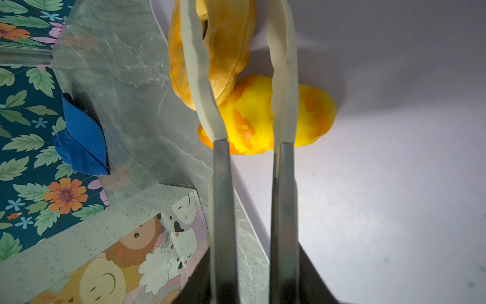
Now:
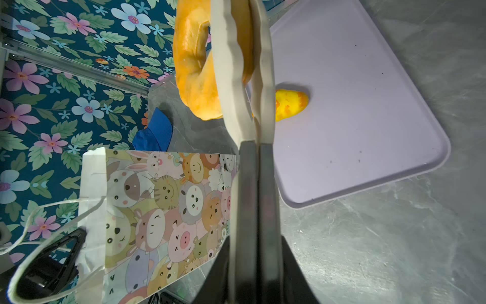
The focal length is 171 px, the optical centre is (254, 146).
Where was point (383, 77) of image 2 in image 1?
out of view
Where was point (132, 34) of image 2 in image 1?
out of view
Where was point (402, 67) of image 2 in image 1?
out of view
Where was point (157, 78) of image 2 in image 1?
[49, 35]
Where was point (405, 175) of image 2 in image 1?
out of view
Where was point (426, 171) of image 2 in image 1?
out of view
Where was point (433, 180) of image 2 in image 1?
out of view
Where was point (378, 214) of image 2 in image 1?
out of view
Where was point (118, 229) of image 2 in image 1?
out of view
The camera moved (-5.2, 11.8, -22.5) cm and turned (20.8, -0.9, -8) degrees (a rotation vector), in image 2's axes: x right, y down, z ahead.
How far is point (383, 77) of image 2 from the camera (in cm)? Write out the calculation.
Same point in image 1: out of view, so can't triangulate
Estimated depth ≈ 28.5 cm
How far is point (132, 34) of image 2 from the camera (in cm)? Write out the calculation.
Same point in image 1: out of view, so can't triangulate
Estimated depth ≈ 50.2 cm
